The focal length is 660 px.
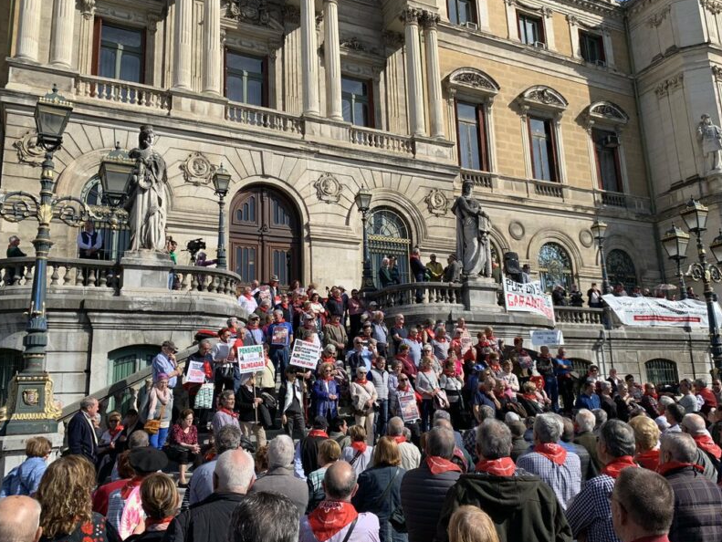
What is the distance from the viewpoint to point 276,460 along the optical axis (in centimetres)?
515

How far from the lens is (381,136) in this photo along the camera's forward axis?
2408 cm

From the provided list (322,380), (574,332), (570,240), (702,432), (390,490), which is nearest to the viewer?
(390,490)

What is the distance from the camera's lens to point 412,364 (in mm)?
12585

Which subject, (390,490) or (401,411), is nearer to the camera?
(390,490)

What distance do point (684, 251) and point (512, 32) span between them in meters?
15.4

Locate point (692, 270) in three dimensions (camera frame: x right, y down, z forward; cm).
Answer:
(1336, -2, 2650)

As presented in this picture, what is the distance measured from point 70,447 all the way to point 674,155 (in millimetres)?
30499

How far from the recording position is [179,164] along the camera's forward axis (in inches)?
785

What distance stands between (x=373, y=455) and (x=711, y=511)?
252 centimetres

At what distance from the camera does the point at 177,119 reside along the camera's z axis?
20.1 m

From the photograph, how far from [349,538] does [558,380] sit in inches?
486

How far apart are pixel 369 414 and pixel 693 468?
708 cm

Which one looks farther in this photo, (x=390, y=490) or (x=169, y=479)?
(x=390, y=490)

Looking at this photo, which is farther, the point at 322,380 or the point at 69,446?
the point at 322,380

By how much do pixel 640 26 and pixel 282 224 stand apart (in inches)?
904

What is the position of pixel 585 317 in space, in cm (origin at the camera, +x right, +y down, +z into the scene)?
(738, 154, 2163)

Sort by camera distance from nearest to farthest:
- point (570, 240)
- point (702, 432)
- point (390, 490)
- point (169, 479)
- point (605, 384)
point (169, 479) → point (390, 490) → point (702, 432) → point (605, 384) → point (570, 240)

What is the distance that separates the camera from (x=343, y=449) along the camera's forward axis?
23.5 feet

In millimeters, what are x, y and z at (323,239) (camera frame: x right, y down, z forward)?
(-1239, -1045, 21931)

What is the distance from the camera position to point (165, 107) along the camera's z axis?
67.2 ft

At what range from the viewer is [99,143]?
62.5ft

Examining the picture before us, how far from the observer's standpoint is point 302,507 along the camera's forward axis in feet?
15.8
